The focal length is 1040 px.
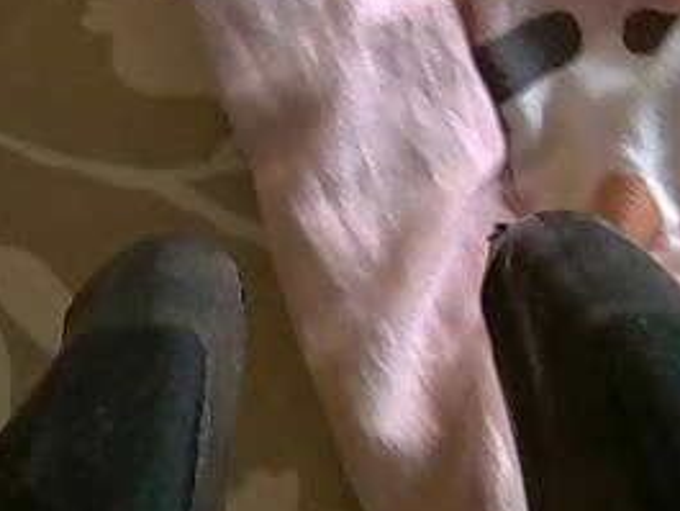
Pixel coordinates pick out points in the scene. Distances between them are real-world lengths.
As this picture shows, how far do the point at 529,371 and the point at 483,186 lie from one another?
7.3 centimetres

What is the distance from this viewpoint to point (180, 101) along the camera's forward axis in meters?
0.195

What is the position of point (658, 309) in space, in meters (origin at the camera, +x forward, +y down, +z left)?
(0.079, 0.004, -0.024)

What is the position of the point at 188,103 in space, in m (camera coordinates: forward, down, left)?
(0.194, -0.028, 0.029)

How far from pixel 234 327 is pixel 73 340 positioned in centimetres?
1.9

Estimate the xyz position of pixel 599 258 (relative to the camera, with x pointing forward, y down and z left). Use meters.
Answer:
(0.091, 0.000, -0.023)

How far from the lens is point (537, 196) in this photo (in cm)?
16.4

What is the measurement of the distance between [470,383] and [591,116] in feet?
0.157

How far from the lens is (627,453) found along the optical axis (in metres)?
0.067

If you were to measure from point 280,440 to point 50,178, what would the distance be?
0.071 m

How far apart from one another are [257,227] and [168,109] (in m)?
0.032

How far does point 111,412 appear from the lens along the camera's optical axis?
0.066 meters

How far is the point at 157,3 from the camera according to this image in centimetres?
20.5

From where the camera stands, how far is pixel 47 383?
0.237ft

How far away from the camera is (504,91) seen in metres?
0.169

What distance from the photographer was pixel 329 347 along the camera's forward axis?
0.523 feet

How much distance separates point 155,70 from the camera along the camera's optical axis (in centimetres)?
19.9
